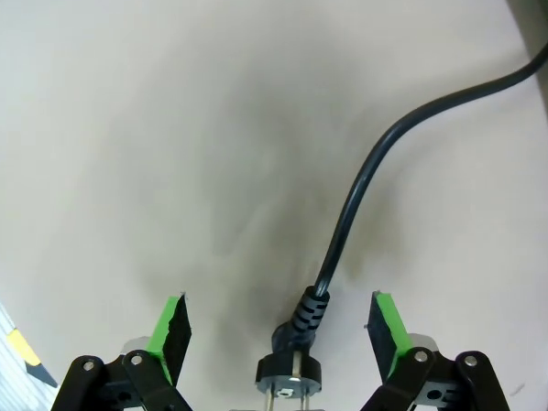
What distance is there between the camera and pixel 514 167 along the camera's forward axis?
156 mm

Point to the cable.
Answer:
(352, 205)

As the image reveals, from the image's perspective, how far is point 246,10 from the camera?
142 mm

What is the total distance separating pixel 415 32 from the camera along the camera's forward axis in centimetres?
14.2

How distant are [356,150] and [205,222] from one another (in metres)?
0.085

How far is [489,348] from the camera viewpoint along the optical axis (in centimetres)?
18.7

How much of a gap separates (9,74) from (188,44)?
12.4 cm

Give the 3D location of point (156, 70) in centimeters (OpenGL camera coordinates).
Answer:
(-5.9, 6.8, -15.0)

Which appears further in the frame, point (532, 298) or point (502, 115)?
point (532, 298)

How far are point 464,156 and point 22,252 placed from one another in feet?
0.912

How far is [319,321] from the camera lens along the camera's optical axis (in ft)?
0.518

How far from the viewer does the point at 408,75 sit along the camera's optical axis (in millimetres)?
147

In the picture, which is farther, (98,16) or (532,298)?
(532,298)

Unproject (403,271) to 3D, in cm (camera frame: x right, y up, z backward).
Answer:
(7.2, -3.7, -17.3)

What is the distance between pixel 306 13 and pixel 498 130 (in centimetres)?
12.1

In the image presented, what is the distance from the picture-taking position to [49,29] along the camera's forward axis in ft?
0.468

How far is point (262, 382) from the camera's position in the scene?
6.16 inches
